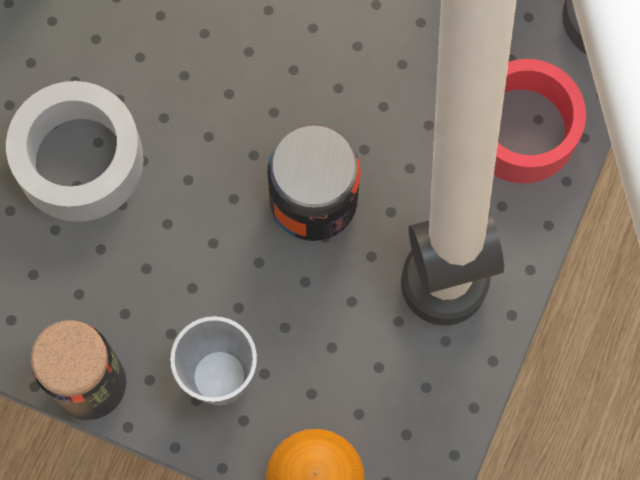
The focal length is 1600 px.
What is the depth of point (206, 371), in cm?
134.1
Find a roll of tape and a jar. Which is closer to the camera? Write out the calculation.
Roll of tape: at (568, 108), depth: about 137.4 cm
Jar: at (78, 370), depth: about 121.7 cm
Depths: 121.7 < 137.4
Answer: jar
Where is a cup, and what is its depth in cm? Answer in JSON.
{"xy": [214, 360], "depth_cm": 134.4}
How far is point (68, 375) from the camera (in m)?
1.216
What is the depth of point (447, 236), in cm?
118.1
